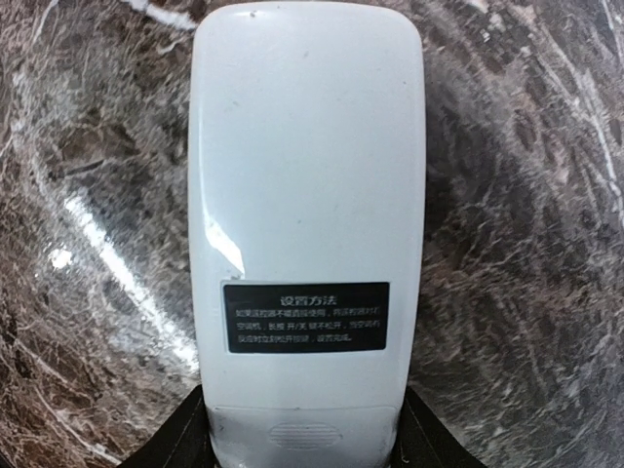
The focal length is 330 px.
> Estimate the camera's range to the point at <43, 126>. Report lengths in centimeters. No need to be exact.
10
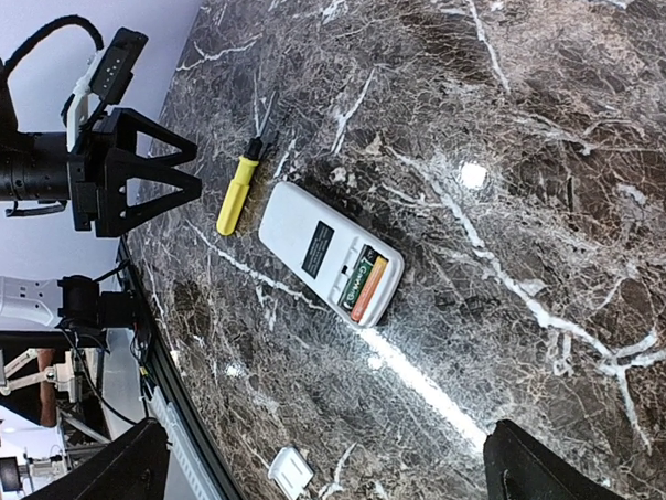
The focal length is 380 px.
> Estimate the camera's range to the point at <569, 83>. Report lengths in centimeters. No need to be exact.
16
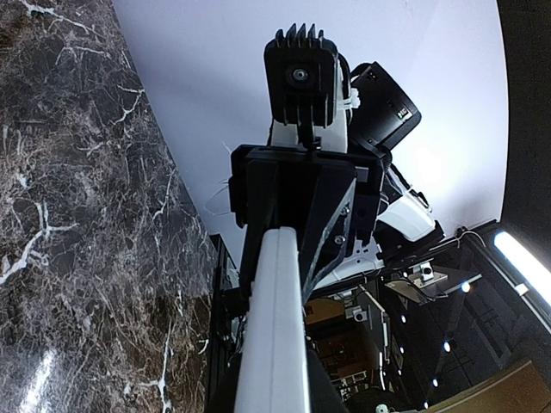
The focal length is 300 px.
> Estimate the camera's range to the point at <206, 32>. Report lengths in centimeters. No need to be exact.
53
